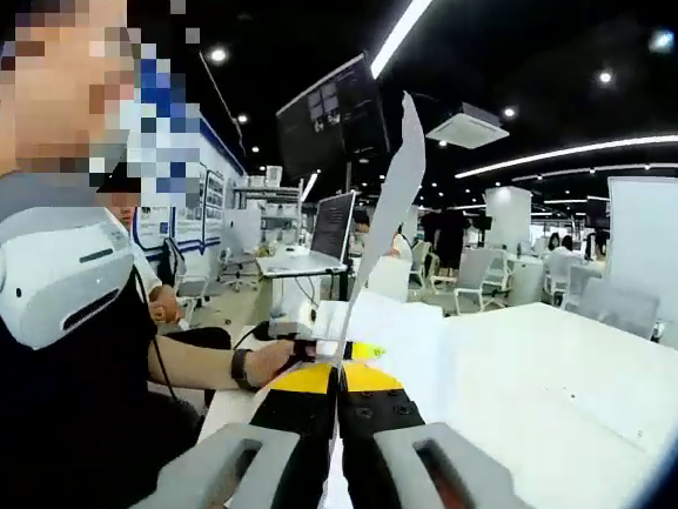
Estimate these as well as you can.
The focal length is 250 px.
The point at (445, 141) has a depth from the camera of 3.24 m.
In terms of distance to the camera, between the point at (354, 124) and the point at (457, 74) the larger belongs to the point at (457, 74).
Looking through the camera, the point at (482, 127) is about 2.53 m away.
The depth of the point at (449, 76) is 2.12 m.
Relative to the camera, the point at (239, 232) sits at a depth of 4.49 m.
